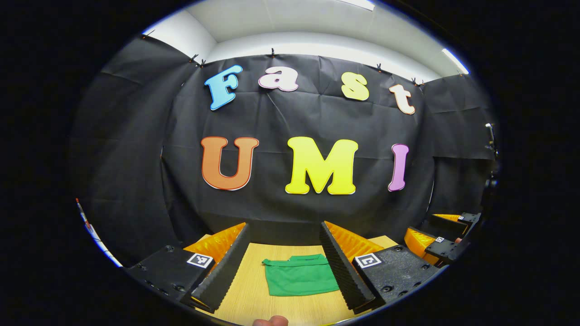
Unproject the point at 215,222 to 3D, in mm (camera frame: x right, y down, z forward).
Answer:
(-385, 323, 628)

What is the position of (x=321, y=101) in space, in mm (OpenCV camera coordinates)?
(164, -387, 669)

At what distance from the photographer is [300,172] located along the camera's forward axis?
0.640m

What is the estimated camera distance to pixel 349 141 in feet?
2.130

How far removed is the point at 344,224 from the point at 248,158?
1.992 ft

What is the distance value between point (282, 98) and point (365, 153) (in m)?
0.525

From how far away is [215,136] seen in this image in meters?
0.659

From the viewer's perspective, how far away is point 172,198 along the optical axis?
58.5 centimetres

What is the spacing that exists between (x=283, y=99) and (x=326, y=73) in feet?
1.138

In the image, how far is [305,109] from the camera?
26.17 inches

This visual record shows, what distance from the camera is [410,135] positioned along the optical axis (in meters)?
0.640

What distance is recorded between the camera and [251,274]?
401mm

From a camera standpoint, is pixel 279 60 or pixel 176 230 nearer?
pixel 176 230

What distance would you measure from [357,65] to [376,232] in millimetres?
1227

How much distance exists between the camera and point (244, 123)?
0.668 m

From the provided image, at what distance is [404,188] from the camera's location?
2.048 feet

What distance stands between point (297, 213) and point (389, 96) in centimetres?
98.3

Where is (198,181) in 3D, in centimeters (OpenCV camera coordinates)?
(-46.8, 8.6, 63.4)

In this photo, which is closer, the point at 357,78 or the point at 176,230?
the point at 176,230

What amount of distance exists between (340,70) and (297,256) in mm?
1200
